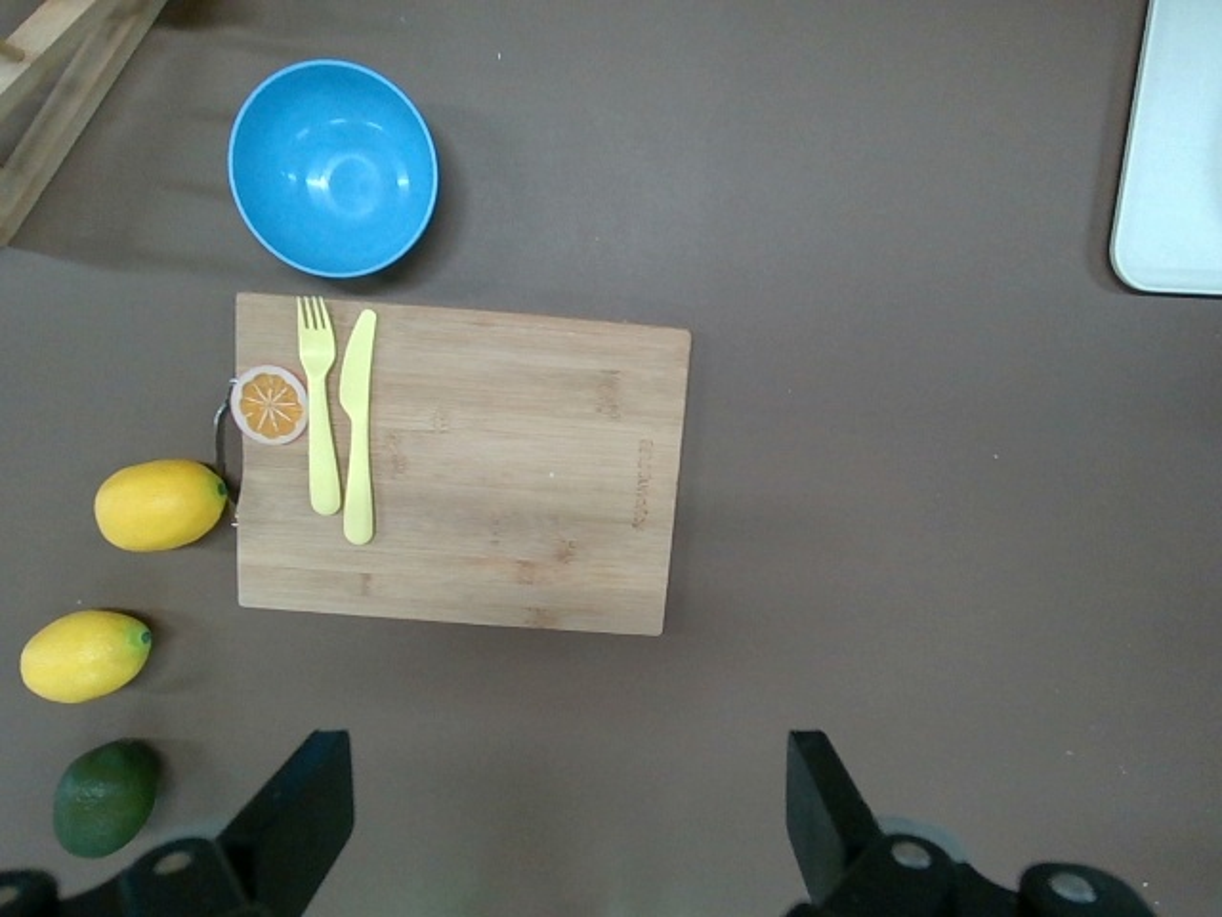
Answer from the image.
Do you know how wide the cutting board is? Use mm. Around 324 millimetres
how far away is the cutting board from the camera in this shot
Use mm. Around 554 millimetres
